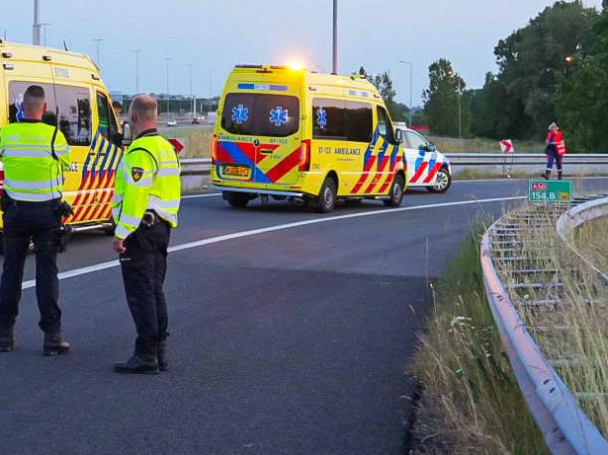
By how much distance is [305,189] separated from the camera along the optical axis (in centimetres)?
2368

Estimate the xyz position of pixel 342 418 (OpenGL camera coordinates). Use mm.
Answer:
(202, -1069, -7202)

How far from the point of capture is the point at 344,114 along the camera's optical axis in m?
24.6

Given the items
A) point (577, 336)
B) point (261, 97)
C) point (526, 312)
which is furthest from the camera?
point (261, 97)

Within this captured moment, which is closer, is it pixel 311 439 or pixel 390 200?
pixel 311 439

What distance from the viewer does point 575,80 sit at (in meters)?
79.0

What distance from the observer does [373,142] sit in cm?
2577

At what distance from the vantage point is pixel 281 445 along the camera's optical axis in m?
6.50

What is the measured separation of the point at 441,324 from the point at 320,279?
4388mm

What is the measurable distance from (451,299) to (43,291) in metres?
3.89

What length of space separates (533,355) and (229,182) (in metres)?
18.4

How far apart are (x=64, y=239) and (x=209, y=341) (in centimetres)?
135

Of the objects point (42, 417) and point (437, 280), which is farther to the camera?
point (437, 280)

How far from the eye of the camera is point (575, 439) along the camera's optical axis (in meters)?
4.21

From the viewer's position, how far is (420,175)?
3250 centimetres

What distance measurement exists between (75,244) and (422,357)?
341 inches

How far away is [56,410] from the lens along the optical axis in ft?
22.9

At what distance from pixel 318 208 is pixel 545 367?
19418 mm

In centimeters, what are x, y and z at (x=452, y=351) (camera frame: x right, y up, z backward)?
(92, -78, -819)

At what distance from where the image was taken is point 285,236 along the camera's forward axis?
18895mm

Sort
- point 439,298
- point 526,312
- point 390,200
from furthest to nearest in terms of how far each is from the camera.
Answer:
1. point 390,200
2. point 439,298
3. point 526,312

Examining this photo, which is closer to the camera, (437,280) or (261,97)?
(437,280)

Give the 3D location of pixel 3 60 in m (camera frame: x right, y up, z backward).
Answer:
(-3.46, 1.92, -13.98)
